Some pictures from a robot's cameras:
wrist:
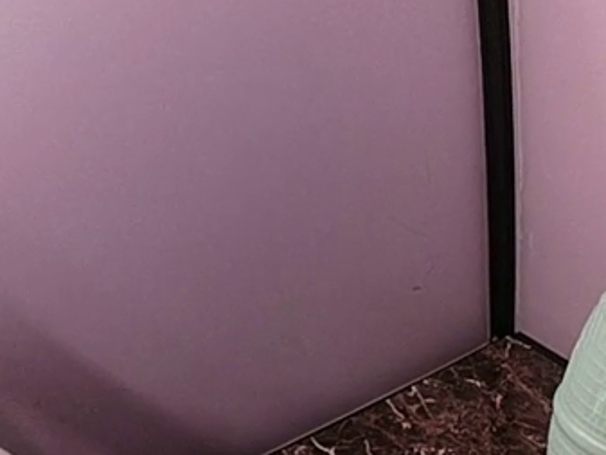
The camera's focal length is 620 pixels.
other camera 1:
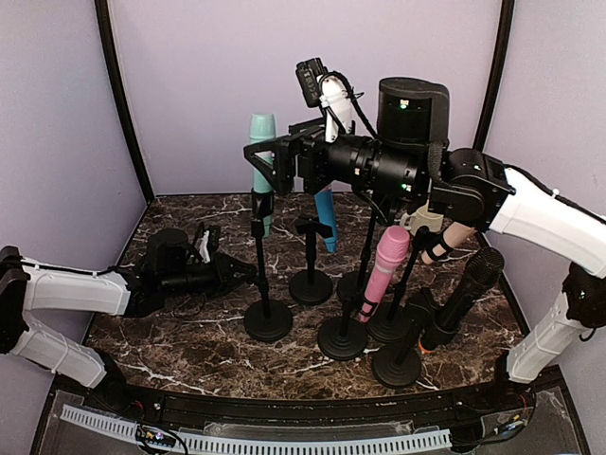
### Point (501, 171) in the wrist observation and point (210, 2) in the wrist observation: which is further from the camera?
point (501, 171) in the wrist observation

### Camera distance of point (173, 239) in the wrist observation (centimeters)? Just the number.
66.8

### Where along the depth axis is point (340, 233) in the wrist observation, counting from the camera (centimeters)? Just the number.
76.8

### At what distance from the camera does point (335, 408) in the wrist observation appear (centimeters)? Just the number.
85.2

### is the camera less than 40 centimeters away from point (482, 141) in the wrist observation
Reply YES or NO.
NO

